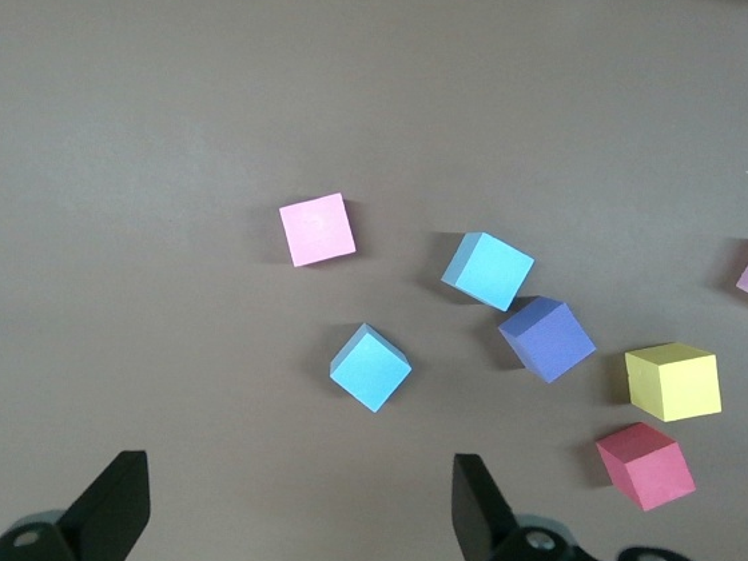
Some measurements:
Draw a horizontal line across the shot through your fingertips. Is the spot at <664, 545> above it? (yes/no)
no

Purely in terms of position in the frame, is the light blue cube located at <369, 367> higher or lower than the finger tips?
higher

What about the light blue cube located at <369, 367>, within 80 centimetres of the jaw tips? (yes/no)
yes

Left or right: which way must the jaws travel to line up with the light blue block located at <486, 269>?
right

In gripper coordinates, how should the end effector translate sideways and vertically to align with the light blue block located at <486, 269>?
right: 16.3 centimetres and up: 5.0 centimetres

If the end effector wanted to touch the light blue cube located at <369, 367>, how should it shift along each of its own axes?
right: 4.7 centimetres, down: 5.1 centimetres and forward: 35.9 centimetres

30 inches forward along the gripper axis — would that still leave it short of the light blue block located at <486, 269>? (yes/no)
no

